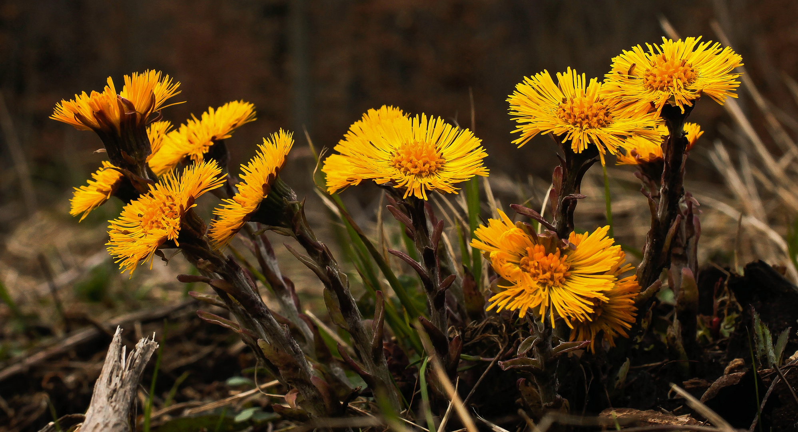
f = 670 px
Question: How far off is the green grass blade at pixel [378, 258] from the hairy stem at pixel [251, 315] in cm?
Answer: 3.1

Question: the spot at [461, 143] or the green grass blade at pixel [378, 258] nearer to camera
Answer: spot at [461, 143]

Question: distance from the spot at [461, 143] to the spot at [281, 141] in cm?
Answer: 3.4

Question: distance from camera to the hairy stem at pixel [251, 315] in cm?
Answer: 13.4

